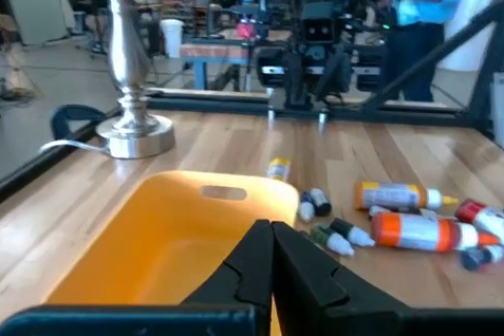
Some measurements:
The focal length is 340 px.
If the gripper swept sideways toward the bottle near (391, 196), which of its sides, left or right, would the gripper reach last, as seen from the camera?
Right.
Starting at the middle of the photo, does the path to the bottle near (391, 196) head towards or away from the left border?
Away from.
